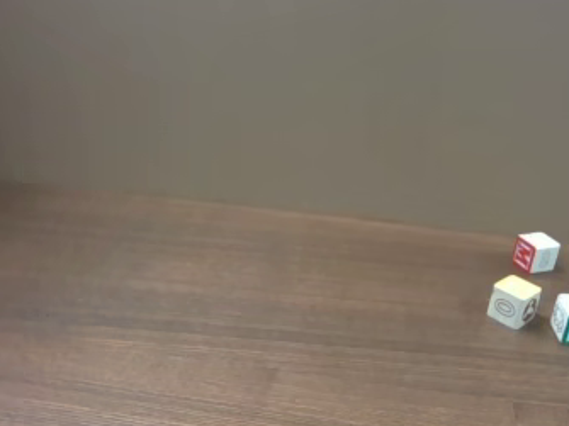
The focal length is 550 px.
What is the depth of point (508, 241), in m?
0.608
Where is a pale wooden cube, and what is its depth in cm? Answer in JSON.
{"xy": [513, 302], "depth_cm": 45.1}
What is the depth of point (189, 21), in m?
0.548
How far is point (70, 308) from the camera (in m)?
0.438
